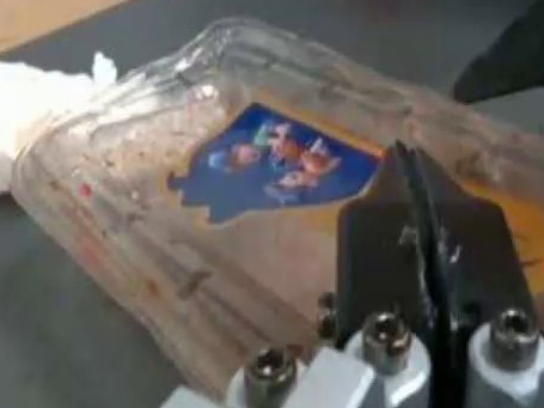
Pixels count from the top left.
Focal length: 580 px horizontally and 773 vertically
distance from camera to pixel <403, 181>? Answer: 13.5 centimeters
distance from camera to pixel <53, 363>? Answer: 19.0 centimeters
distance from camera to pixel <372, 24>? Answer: 34.2 centimeters
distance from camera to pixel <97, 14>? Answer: 40.3 centimeters
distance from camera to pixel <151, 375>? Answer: 18.6 centimeters
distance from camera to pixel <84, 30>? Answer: 38.8 centimeters
